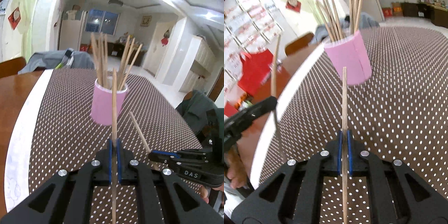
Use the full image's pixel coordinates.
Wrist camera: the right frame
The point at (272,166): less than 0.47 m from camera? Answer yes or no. yes
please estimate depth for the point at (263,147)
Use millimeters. 343
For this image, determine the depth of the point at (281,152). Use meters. 0.291
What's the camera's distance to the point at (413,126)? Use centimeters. 17.6
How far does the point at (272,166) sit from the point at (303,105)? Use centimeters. 24.2
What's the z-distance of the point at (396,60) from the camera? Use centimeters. 28.1
